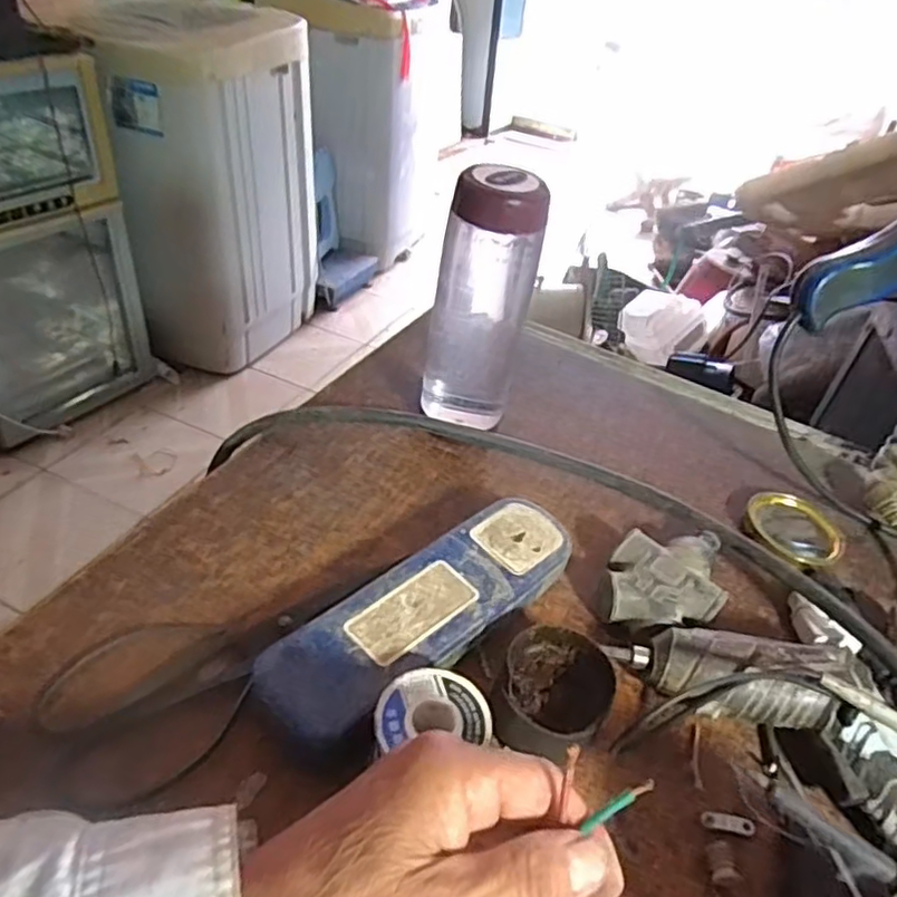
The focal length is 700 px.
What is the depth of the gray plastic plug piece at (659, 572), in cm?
44.0
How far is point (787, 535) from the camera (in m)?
0.493
